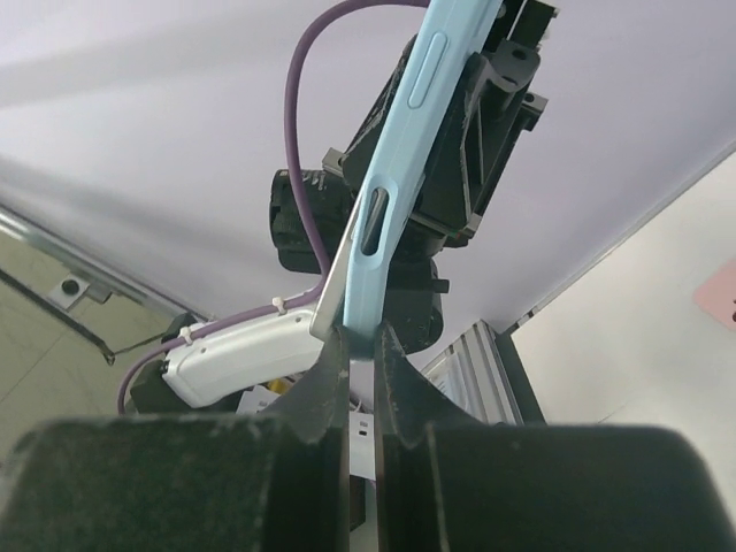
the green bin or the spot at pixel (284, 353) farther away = Not in this picture.
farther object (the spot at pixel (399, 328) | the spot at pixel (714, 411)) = spot at pixel (714, 411)
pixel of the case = (403, 151)
